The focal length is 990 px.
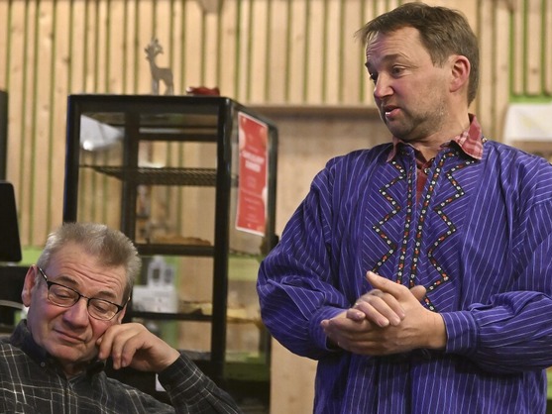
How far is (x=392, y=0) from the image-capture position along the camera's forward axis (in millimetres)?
6629

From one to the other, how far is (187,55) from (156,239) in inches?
112

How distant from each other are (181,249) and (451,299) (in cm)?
233

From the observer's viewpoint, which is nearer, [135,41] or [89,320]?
[89,320]

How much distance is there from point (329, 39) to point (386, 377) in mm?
4977

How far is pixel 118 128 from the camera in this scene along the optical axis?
4.15 meters

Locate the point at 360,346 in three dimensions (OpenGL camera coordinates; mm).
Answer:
(151, -249, -1769)

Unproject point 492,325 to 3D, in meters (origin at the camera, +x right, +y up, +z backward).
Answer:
(0.39, -0.21, -1.78)

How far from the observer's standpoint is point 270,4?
22.0ft

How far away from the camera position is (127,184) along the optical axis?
13.7 feet

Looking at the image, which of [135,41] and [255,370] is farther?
[135,41]

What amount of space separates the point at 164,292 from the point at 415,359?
2.35m

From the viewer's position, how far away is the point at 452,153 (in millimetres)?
2007

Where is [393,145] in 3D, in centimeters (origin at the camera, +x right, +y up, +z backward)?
(25, 13, -205)

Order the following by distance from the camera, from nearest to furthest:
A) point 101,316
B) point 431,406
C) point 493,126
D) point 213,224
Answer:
point 431,406 → point 101,316 → point 213,224 → point 493,126

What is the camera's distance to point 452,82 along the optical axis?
2.00 meters

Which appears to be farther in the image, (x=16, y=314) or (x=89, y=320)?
(x=16, y=314)

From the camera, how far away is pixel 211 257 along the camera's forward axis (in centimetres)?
409

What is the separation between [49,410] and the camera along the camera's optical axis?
2.13 metres

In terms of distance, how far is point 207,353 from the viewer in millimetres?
3977

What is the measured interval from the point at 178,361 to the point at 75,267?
0.33 metres

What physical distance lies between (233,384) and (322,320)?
2.31 m

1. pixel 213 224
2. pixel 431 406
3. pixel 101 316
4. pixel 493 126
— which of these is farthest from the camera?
pixel 493 126
